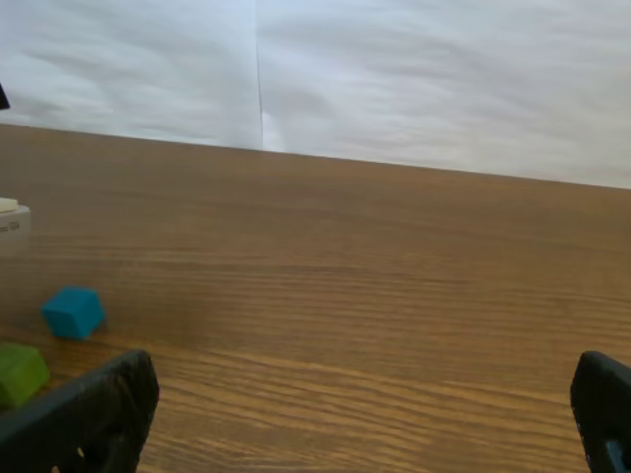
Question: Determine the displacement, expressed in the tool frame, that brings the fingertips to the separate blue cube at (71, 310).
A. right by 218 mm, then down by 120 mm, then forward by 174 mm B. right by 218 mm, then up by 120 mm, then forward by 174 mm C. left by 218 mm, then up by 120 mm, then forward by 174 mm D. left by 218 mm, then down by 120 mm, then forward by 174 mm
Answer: D

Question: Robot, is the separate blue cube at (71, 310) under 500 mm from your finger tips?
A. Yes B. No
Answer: A

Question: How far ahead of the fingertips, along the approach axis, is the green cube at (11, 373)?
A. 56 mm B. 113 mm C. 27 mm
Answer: B

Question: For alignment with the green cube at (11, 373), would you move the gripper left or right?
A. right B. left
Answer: B

